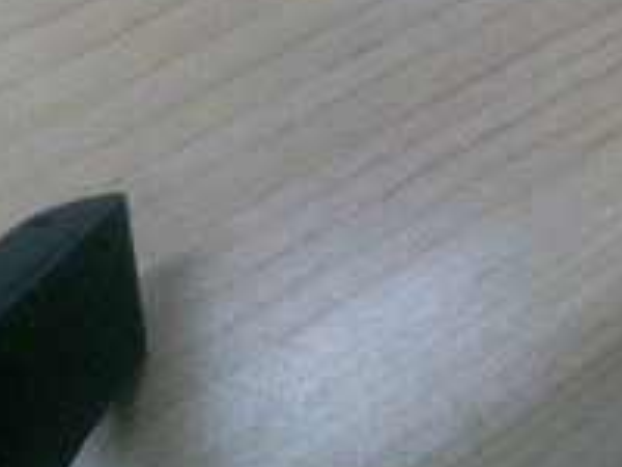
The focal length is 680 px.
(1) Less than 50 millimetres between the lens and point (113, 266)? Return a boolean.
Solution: false
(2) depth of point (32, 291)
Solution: 70 millimetres
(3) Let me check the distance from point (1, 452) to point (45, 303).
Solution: 14 millimetres
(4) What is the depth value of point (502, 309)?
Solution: 98 millimetres
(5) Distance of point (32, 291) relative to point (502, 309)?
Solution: 62 millimetres
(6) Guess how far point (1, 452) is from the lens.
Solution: 68 millimetres
